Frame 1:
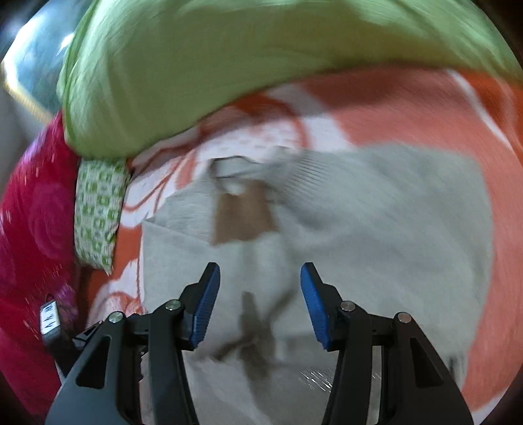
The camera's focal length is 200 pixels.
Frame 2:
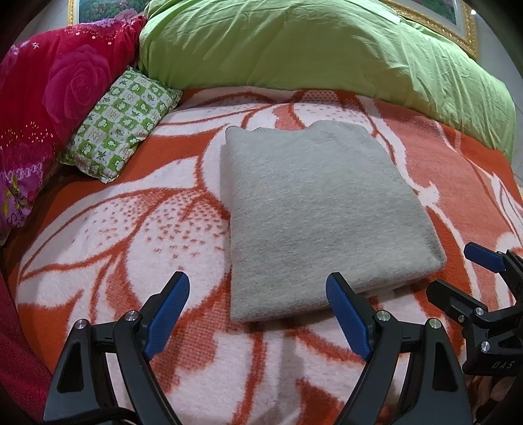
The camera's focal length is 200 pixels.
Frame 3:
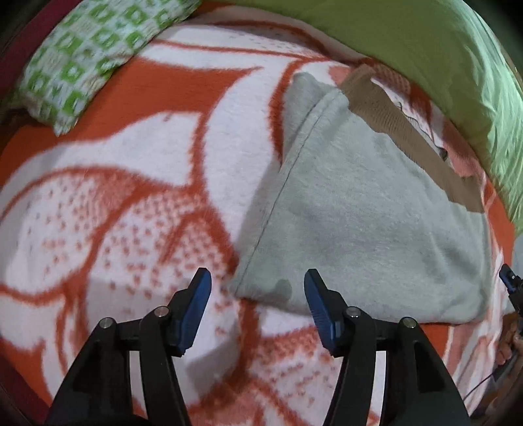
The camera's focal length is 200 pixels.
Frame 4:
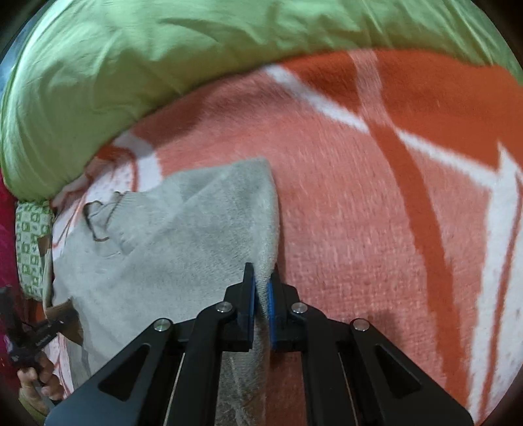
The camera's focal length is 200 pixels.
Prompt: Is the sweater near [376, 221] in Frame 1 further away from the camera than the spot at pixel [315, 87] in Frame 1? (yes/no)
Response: No

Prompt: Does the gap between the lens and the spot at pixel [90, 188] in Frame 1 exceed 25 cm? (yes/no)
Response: Yes

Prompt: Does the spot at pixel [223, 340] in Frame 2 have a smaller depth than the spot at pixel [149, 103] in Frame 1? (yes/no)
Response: Yes

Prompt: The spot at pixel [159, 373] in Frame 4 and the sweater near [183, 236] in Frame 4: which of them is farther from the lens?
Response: The sweater near [183, 236] in Frame 4

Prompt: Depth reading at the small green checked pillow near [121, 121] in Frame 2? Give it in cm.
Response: 35.2 cm

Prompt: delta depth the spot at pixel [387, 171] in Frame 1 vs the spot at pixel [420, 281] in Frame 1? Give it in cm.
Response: 4.0 cm

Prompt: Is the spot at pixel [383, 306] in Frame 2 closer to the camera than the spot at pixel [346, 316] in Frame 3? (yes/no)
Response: No

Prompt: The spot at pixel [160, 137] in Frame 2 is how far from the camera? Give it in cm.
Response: 40.3 cm

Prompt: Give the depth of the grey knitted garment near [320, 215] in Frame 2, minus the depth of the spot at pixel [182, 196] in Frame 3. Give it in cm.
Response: 3.6 cm

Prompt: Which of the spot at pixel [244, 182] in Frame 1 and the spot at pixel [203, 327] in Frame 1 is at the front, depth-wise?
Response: The spot at pixel [203, 327] in Frame 1

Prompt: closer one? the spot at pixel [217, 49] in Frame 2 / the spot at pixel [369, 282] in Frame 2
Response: The spot at pixel [369, 282] in Frame 2

